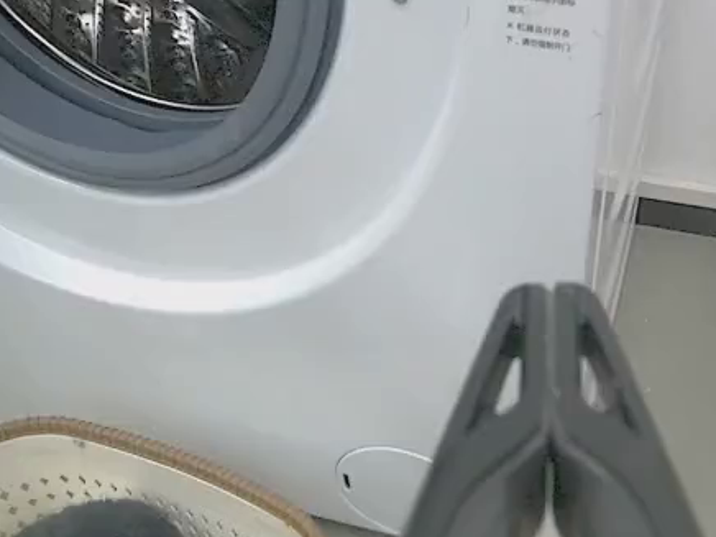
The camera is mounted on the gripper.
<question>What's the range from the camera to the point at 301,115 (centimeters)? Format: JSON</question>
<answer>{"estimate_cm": 45.3}</answer>
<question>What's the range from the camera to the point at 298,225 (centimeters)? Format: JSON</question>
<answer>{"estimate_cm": 49.8}</answer>
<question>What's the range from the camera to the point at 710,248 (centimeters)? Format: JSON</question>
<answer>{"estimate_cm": 93.2}</answer>
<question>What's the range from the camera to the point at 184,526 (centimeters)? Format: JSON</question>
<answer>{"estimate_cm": 60.8}</answer>
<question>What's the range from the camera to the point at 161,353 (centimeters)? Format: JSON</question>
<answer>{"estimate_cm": 60.0}</answer>
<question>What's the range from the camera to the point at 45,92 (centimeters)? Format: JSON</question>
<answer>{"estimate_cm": 58.9}</answer>
